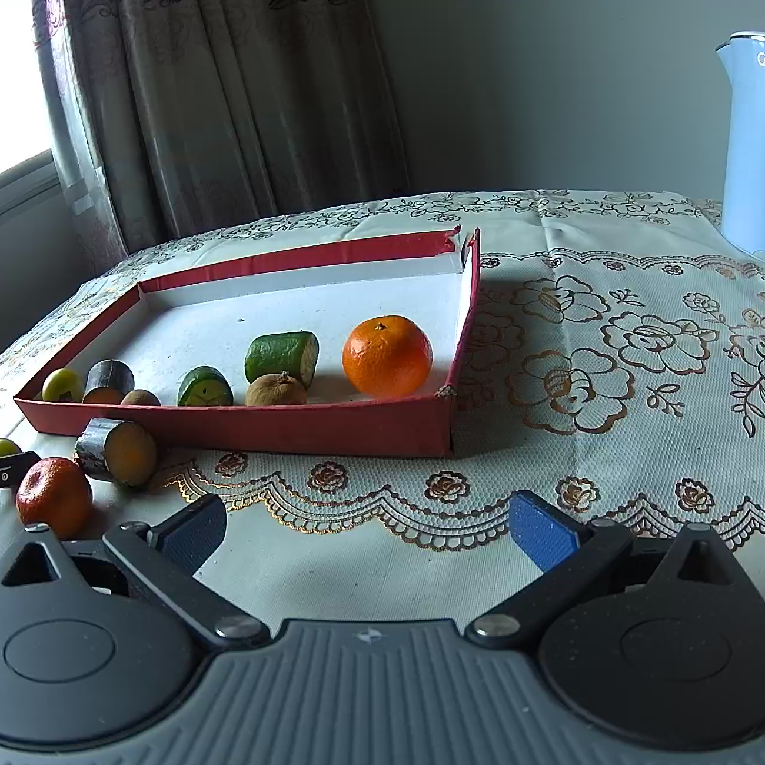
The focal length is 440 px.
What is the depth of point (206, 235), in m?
0.665
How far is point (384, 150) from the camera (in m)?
1.182
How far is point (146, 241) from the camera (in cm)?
75.6
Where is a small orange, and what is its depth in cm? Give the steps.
Position in the image: (387, 354)
Opposite edges: (342, 359), (431, 353)
Apparent span = √((431 - 342)² + (359 - 353)²) = 89 px
Physical span ≈ 4.3 cm
Distance from the camera = focal length · physical span / apparent span = 440 · 4.3 / 89 = 21.3 cm
